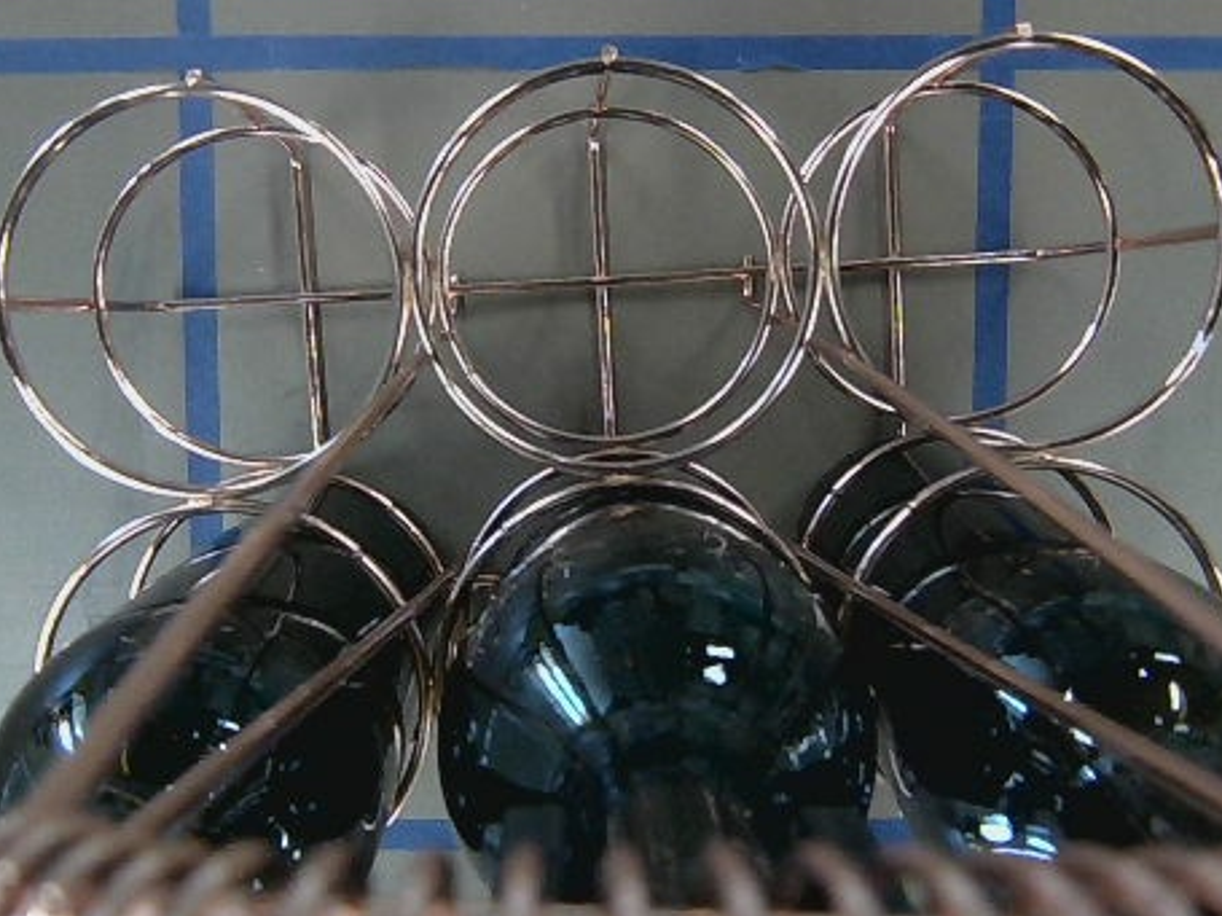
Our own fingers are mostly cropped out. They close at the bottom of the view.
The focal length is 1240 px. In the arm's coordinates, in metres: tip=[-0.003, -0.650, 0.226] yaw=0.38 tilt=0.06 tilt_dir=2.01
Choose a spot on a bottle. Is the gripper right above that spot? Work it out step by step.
Bottle: at (989, 774)
Where the gripper would land: (683, 875)
Offset right in the image ≈ 0.058 m
Offset up in the image ≈ -0.007 m (measured in the arm's xy plane; from this camera angle, the point appears above the landing spot)
Image right, in the arm's axes = (cos(yaw), sin(yaw)) = (cos(0.38), sin(0.38)) = (0.929, 0.371)
Image up, in the arm's axes = (-sin(yaw), cos(yaw)) = (-0.371, 0.929)
Move = offset right × image right + offset up × image up = 0.058 × (0.929, 0.371) + (-0.007) × (-0.371, 0.929) = (0.056, 0.015) m
Target = tip + move = (-0.003, -0.650) + (0.056, 0.015) = (0.053, -0.635) m
Distance to move = √(0.056² + 0.015²) = 0.058 m
Lined up (within 0.02 m)? 0.058 ≥ 0.02, so no
